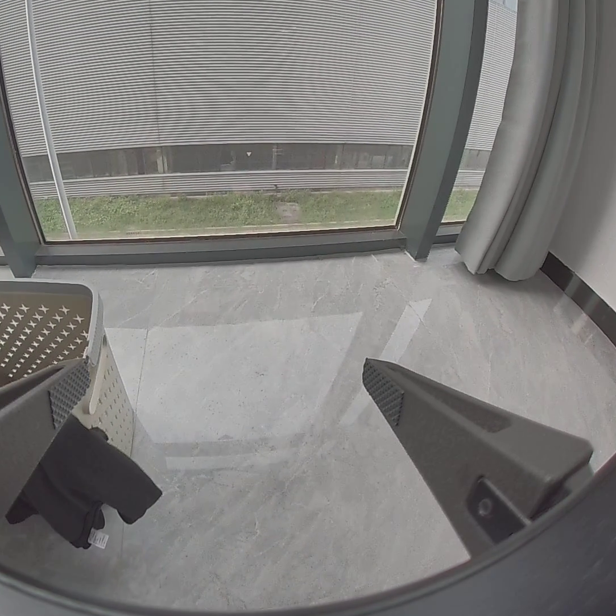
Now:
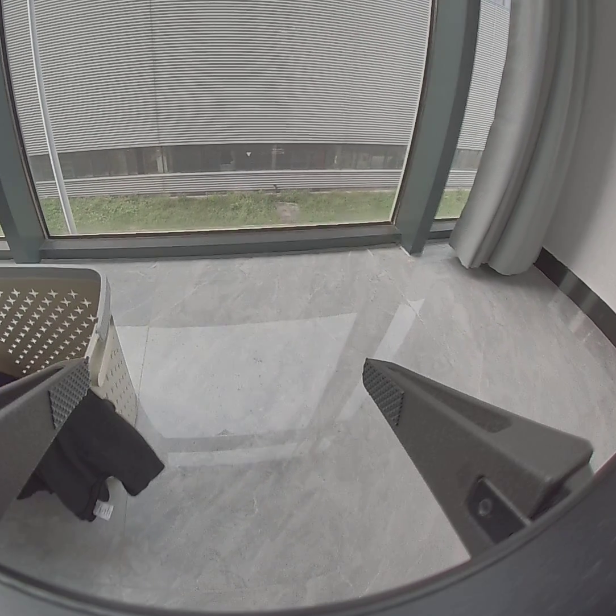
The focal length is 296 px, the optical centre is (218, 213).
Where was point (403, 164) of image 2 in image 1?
[408, 165]
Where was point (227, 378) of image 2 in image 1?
[228, 392]
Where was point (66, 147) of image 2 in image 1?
[66, 147]
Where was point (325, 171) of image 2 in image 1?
[329, 175]
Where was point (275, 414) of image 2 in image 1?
[278, 430]
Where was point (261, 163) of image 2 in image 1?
[261, 163]
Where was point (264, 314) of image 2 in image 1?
[266, 324]
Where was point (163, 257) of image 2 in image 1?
[162, 264]
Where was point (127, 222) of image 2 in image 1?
[125, 227]
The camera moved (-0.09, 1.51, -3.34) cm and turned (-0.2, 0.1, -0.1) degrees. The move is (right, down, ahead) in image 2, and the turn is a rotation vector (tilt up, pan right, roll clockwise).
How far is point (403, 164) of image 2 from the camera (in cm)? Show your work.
Match in image 1: (408, 165)
Lens distortion: too large to triangulate
Depth ≈ 104.9 cm
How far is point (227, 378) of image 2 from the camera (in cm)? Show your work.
Match in image 1: (228, 392)
Lens distortion: too large to triangulate
Depth ≈ 64.6 cm
